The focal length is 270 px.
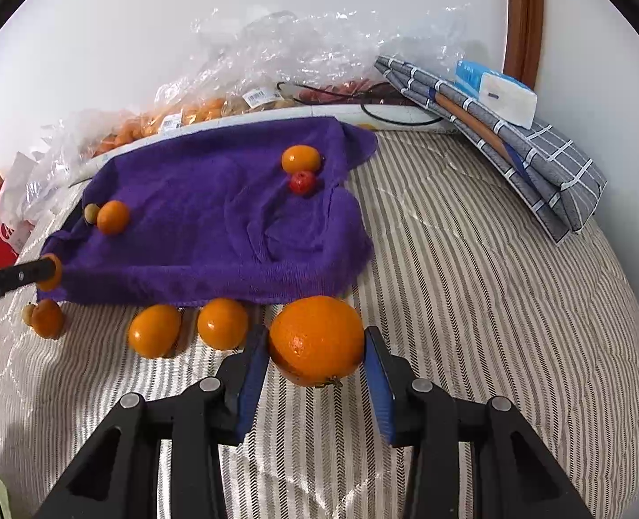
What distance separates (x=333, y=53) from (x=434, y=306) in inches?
15.39

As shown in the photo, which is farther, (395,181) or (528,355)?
(395,181)

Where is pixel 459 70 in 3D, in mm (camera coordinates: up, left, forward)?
(306, -228, 322)

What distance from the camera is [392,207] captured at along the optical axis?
0.23 meters

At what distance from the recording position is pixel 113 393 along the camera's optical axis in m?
0.14

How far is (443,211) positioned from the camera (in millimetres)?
223

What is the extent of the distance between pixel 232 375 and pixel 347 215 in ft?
0.42

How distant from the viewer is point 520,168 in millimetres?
197

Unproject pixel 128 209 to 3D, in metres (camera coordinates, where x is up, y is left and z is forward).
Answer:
(0.056, 0.207, 0.242)

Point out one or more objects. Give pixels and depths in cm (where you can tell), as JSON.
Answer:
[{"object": "white box", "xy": [506, 95], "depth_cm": 23.9}, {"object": "striped quilt", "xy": [488, 282], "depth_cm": 17.6}, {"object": "folded grey checked cloth", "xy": [546, 171]}, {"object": "plain white wall", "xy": [142, 42]}]

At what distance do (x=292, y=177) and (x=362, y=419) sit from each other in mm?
193

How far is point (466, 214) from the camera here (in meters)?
0.22

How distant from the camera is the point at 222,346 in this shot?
5.83 inches

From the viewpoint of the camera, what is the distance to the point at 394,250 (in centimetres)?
20.1

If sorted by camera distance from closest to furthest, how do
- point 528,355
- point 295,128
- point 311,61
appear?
point 528,355
point 295,128
point 311,61

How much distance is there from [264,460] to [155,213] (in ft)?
0.82

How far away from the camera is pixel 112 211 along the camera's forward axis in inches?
8.76

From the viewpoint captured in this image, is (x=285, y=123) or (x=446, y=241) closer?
(x=446, y=241)
